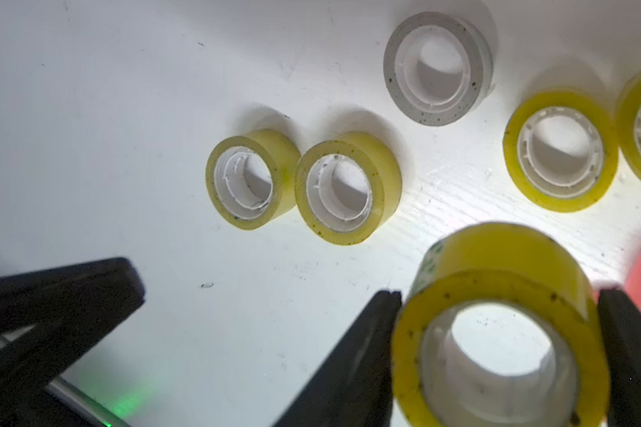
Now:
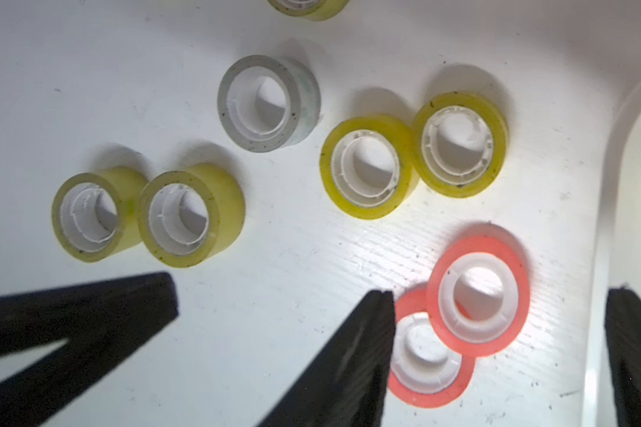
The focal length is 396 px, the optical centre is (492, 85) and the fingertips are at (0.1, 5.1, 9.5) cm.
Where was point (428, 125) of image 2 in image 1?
out of view
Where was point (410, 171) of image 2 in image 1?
[617, 159]
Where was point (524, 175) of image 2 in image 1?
out of view
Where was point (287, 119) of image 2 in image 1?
[465, 89]
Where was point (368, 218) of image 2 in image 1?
[559, 210]
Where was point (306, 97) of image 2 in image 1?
[486, 63]
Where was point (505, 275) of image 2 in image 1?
out of view
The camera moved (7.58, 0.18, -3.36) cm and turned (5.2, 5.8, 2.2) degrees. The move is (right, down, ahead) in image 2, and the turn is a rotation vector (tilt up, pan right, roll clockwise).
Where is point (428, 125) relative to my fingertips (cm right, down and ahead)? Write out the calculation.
Same point in image 1: out of view, so can't triangulate
Estimated depth ≈ 19.5 cm
Right of the camera = (x − centre x) × depth / focal length = (428 − 492) × 19.5 / 396 = -3.2 cm
Down from the camera = (y − centre y) × depth / focal length = (125 − 85) × 19.5 / 396 = 2.0 cm
From the fingertips = (right, down, depth) − fingertips = (-3.2, 2.0, 19.5) − (0.1, 5.1, 9.5) = (-3.3, -3.1, 10.0) cm
Between the fingers? no
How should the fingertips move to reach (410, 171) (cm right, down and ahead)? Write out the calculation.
Same point in image 1: (617, 159)
Lens distortion: small
Without the rotation = (617, 159) rotated by (-5.2, -5.8, -2.2) degrees = (580, 190)
Shift in x = 580 − 410 = 170 px
Pixels from centre = 580 − 492 = 88 px
Depth = (focal length × move right − pixels from centre × move ahead) / shift = (396 × 7.58 − 88 × (-3.36)) / 170 = (3001.68 − (-295.68)) / 170 = 3297.36 / 170 = 19.4 cm
Right of the camera ≈ -4.0 cm
Down from the camera ≈ 3.9 cm
From the fingertips = (right, down, depth) − fingertips = (-4.0, 3.9, 19.4) − (0.1, 5.1, 9.5) = (-4.1, -1.2, 9.9) cm
Between the fingers? no
